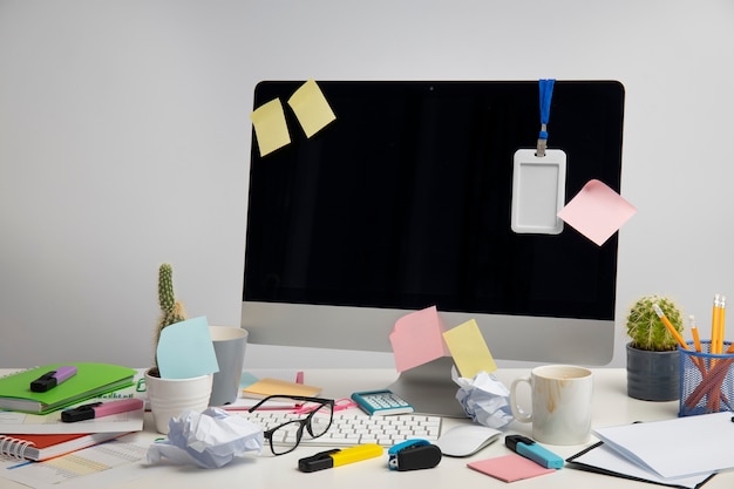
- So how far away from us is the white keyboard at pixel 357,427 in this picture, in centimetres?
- 160.9 cm
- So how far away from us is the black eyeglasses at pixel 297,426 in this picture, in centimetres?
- 159.1 cm
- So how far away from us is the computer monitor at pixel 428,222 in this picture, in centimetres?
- 176.6 cm
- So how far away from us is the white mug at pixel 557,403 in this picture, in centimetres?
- 155.8 cm
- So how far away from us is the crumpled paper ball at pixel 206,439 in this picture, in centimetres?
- 147.1 cm
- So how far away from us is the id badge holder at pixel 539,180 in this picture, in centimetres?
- 174.7 cm
